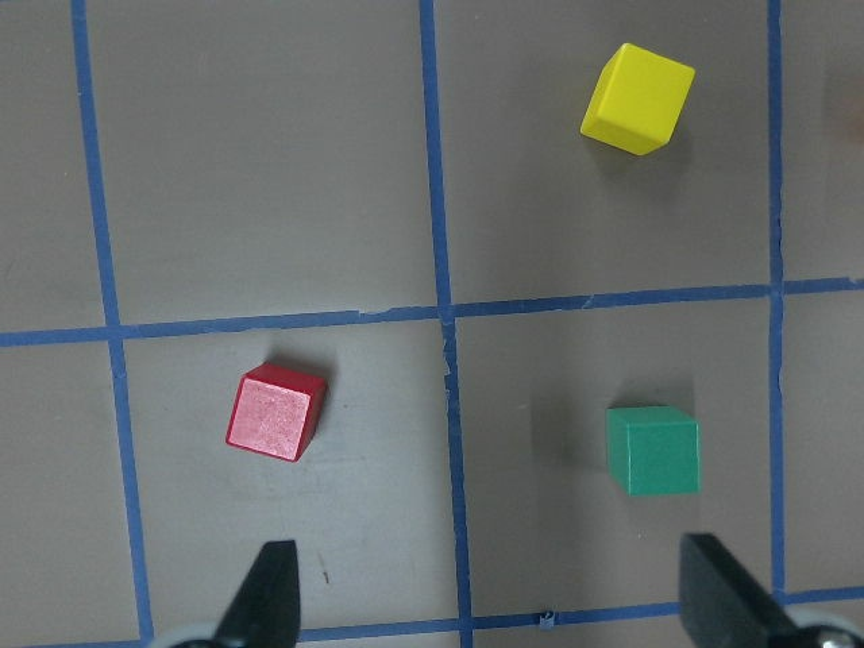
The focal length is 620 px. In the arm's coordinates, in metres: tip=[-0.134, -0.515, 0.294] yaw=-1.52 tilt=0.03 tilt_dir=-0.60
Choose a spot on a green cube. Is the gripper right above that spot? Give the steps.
Green cube: at (652, 442)
Spot straight below the gripper: (446, 369)
Offset right in the image ≈ 0.135 m
Offset up in the image ≈ -0.042 m
Image right, in the arm's axes = (cos(yaw), sin(yaw)) = (cos(-1.52), sin(-1.52)) = (0.051, -0.999)
Image up, in the arm's axes = (-sin(yaw), cos(yaw)) = (0.999, 0.051)
Move = offset right * image right + offset up * image up = 0.135 * (0.051, -0.999) + (-0.042) * (0.999, 0.051) = (-0.035, -0.137) m
Target = tip + move = (-0.134, -0.515) + (-0.035, -0.137) = (-0.169, -0.652) m
Distance to move = sqrt((-0.035)^2 + (-0.137)^2) = 0.141 m
Lined up (within 0.02 m)? 0.141 >= 0.02, so no
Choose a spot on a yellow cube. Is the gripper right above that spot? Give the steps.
Yellow cube: at (643, 87)
Spot straight below the gripper: (446, 369)
Offset right in the image ≈ 0.122 m
Offset up in the image ≈ 0.186 m
Image right, in the arm's axes = (cos(yaw), sin(yaw)) = (cos(-1.52), sin(-1.52)) = (0.051, -0.999)
Image up, in the arm's axes = (-sin(yaw), cos(yaw)) = (0.999, 0.051)
Move = offset right * image right + offset up * image up = 0.122 * (0.051, -0.999) + 0.186 * (0.999, 0.051) = (0.192, -0.112) m
Target = tip + move = (-0.134, -0.515) + (0.192, -0.112) = (0.058, -0.627) m
Distance to move = sqrt(0.192^2 + (-0.112)^2) = 0.222 m
Lined up (within 0.02 m)? 0.222 >= 0.02, so no
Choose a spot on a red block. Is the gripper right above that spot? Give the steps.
Red block: at (277, 405)
Spot straight below the gripper: (446, 369)
Offset right in the image ≈ -0.113 m
Offset up in the image ≈ -0.015 m
Image right, in the arm's axes = (cos(yaw), sin(yaw)) = (cos(-1.52), sin(-1.52)) = (0.051, -0.999)
Image up, in the arm's axes = (-sin(yaw), cos(yaw)) = (0.999, 0.051)
Move = offset right * image right + offset up * image up = -0.113 * (0.051, -0.999) + (-0.015) * (0.999, 0.051) = (-0.021, 0.112) m
Target = tip + move = (-0.134, -0.515) + (-0.021, 0.112) = (-0.155, -0.403) m
Distance to move = sqrt((-0.021)^2 + 0.112^2) = 0.114 m
Lined up (within 0.02 m)? 0.114 >= 0.02, so no
